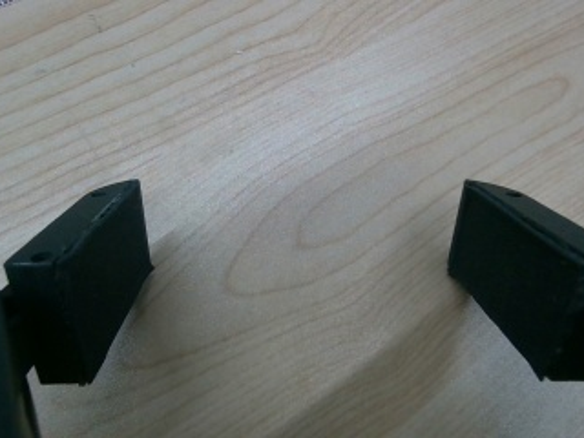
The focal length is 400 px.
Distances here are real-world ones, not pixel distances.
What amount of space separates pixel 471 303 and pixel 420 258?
0.059 feet

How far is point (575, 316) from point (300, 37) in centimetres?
11.7

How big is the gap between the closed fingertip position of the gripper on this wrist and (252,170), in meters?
0.020

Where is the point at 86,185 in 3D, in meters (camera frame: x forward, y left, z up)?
(0.116, 0.062, 0.010)

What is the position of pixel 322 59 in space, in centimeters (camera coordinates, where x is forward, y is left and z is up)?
(13.7, -1.0, 5.5)

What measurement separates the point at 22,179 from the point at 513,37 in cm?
17.2

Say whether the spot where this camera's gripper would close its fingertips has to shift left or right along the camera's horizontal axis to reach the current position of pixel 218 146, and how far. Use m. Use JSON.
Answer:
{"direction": "left", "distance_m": 0.023}

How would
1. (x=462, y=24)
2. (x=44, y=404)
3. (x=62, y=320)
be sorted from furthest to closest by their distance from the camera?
(x=462, y=24)
(x=44, y=404)
(x=62, y=320)

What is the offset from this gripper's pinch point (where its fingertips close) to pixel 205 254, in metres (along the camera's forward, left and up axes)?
(0.002, 0.025, -0.015)

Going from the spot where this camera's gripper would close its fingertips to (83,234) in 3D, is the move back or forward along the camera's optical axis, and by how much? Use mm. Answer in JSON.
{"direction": "back", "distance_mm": 37}

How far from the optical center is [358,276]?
111 millimetres

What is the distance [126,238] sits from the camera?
85mm

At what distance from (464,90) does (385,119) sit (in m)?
0.030

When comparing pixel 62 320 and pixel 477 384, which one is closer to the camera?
pixel 62 320

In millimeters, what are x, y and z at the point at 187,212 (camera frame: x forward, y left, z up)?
(114, 31, 2)

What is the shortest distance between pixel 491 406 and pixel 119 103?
0.139m

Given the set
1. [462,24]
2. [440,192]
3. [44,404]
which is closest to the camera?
[44,404]

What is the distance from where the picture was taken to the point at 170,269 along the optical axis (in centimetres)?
10.8

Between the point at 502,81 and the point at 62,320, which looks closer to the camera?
the point at 62,320

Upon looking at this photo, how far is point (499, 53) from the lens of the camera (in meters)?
0.142

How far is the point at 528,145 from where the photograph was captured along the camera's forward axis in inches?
5.06

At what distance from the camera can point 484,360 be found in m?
0.105

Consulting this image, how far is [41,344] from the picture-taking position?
0.223 ft

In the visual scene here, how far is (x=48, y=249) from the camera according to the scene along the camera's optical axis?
2.61 inches

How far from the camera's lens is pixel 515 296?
0.268 ft

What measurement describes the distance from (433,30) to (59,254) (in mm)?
142

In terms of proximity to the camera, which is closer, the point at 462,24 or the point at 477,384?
the point at 477,384
